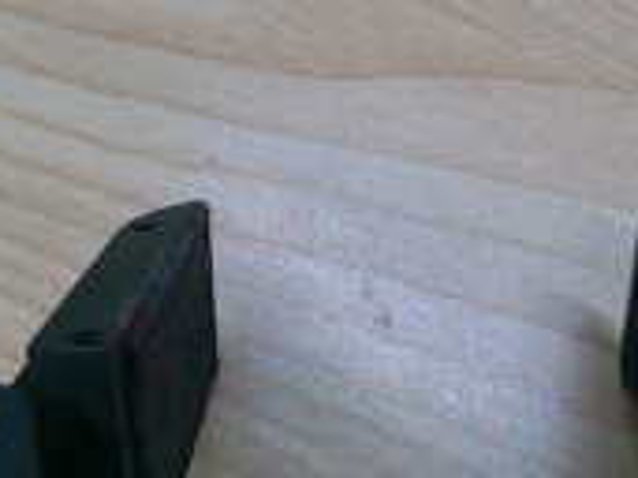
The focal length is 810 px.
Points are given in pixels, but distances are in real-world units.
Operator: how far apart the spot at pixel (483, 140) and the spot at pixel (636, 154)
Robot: Looks like 1.0in.
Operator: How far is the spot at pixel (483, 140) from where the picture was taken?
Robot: 5.1in or so.
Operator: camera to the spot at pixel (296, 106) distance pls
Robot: Maybe 5.3in.
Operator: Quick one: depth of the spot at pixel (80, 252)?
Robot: The spot at pixel (80, 252) sits about 4.8in away.
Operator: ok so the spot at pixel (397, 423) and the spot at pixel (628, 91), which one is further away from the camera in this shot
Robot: The spot at pixel (628, 91) is the more distant one.
